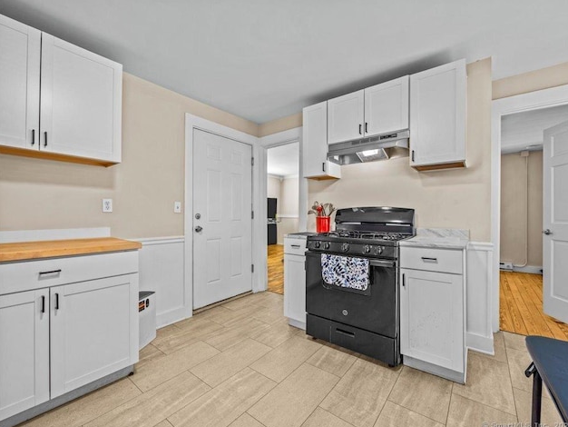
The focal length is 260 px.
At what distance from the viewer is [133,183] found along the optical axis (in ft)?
8.08

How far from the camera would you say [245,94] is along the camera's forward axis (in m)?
2.86

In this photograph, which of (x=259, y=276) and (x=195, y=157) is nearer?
(x=195, y=157)

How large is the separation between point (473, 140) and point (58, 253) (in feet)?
10.3

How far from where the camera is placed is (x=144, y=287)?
2502mm

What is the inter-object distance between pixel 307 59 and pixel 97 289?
92.0 inches

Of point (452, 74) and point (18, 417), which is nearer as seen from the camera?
point (18, 417)

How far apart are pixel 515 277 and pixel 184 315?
17.6ft

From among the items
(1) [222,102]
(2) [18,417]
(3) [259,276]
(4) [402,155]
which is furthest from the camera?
(3) [259,276]

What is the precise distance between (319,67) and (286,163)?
180 inches

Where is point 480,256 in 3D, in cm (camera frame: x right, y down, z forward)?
(165, 36, 215)

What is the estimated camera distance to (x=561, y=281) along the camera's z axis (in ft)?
8.61

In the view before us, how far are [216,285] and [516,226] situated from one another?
554 centimetres

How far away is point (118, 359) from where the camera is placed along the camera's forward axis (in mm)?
1729

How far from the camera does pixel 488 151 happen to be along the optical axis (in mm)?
2160

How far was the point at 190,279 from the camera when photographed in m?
2.88

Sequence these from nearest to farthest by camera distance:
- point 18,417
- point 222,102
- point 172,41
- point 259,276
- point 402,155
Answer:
1. point 18,417
2. point 172,41
3. point 402,155
4. point 222,102
5. point 259,276

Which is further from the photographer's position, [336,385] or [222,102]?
[222,102]

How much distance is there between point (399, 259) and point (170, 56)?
2.47 m

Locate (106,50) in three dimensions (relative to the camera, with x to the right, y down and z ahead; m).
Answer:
(-1.42, -1.31, 2.08)

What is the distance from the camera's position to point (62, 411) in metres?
1.50

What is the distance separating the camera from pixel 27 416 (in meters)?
1.42

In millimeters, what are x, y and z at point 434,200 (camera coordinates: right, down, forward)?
(1413, -123, 2406)
